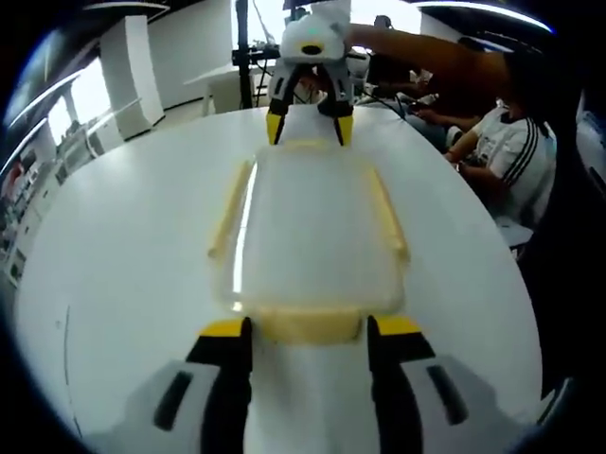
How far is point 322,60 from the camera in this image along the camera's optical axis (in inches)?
7.19

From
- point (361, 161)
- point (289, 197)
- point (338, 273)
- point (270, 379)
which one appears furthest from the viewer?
point (361, 161)

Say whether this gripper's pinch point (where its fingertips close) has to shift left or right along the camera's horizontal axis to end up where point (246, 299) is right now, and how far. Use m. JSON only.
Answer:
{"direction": "left", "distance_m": 0.039}

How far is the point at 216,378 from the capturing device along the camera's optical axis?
0.050 meters

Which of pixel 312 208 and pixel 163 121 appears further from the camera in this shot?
pixel 163 121

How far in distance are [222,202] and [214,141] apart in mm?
162

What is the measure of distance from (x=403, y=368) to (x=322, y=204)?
0.154 m

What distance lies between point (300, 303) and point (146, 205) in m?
0.225

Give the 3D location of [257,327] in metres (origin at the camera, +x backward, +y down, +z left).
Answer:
(-0.116, 0.067, 0.032)

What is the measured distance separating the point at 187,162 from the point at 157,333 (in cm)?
23.7

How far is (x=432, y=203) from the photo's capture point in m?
0.198

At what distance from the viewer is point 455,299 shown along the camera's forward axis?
0.416 ft

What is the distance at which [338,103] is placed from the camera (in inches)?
8.55

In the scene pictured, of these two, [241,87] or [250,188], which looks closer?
[250,188]

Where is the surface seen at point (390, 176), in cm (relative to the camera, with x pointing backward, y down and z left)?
(-22.6, -6.2, -10.4)

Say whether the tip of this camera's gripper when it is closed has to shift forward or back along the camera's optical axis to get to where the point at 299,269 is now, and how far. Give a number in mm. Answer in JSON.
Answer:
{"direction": "forward", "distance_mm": 21}

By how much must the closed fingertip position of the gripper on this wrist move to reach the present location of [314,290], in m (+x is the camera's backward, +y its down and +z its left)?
(-0.010, -0.005, -0.009)

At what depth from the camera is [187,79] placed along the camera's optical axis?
2.801 m

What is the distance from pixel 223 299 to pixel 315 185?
5.54 inches

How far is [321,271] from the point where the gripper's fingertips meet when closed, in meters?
0.029

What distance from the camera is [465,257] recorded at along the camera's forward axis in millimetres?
152

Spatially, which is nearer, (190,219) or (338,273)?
(338,273)

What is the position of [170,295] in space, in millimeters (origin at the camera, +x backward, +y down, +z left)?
(-128, 57, 111)

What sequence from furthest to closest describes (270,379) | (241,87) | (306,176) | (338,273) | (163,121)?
1. (163,121)
2. (241,87)
3. (306,176)
4. (338,273)
5. (270,379)

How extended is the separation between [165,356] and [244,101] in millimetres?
698

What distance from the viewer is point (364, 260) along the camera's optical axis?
0.492ft

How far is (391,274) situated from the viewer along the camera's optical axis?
0.467ft
